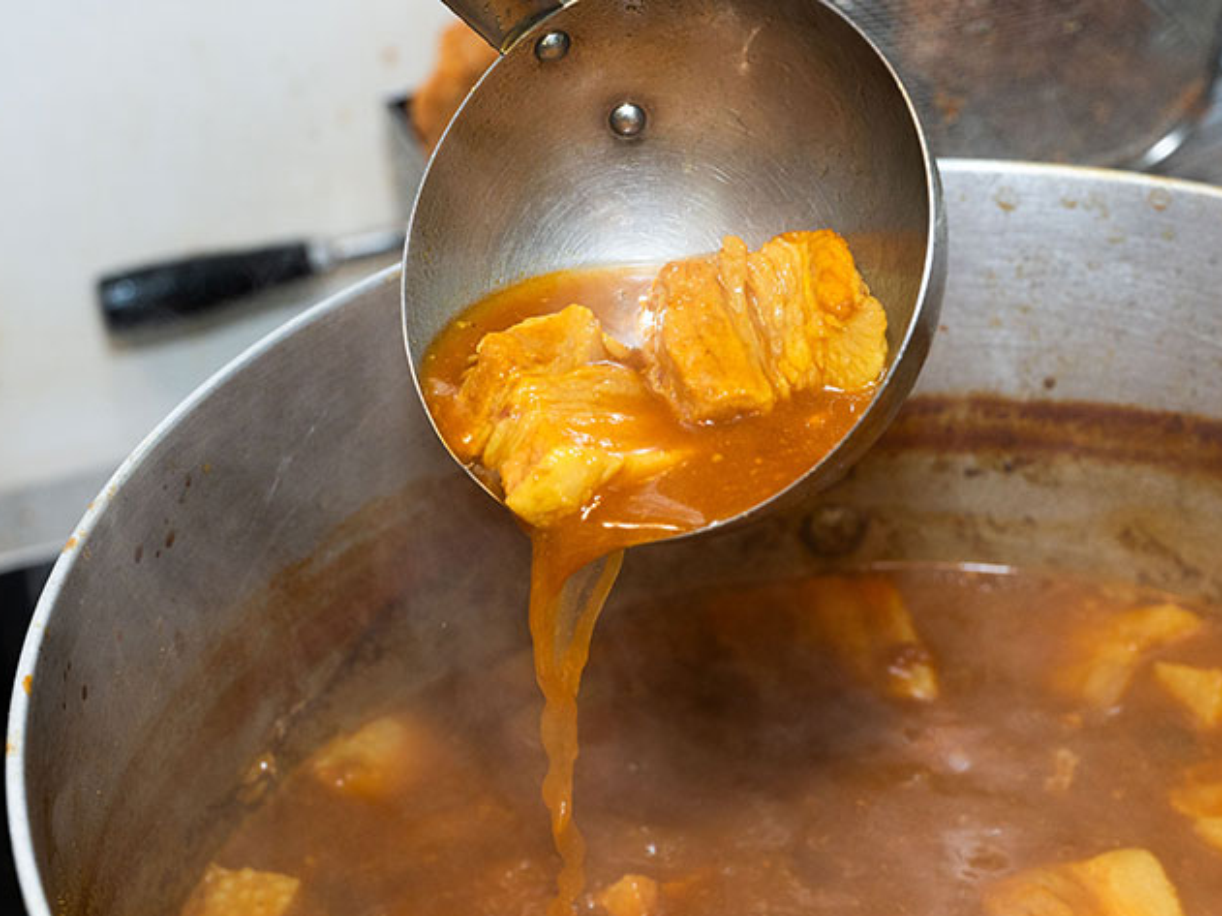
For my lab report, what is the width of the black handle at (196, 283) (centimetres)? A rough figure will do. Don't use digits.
three centimetres
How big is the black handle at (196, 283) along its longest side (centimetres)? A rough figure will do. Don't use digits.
eleven centimetres
